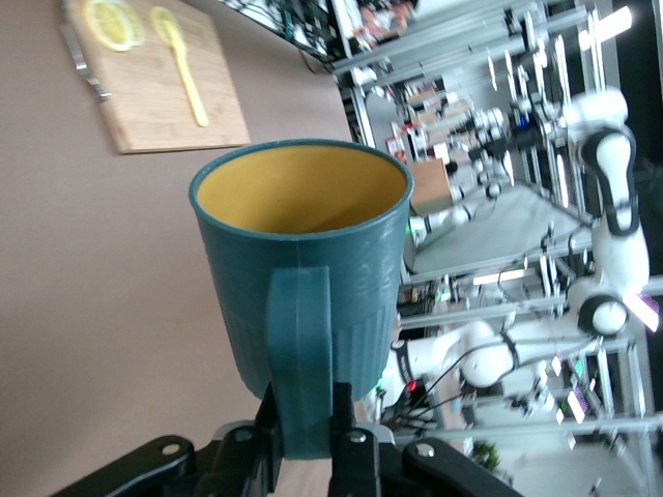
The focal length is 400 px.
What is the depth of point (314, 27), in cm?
146.3
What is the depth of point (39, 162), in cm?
38.9
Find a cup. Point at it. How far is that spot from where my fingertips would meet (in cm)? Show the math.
Where the fingertips would meet: pixel (309, 404), depth: about 16.4 cm
Cup: pixel (303, 217), depth: about 18.3 cm
Forward = object depth - fingertip depth = 18.3 - 16.4 = 1.9 cm
Right of the fingertips: about -0.4 cm
Down from the fingertips: about -7.8 cm
Total distance = sqrt(forward^2 + right^2 + down^2) = sqrt(1.9^2 + (-0.4)^2 + (-7.8)^2) = 8.0 cm
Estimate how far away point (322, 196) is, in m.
0.177
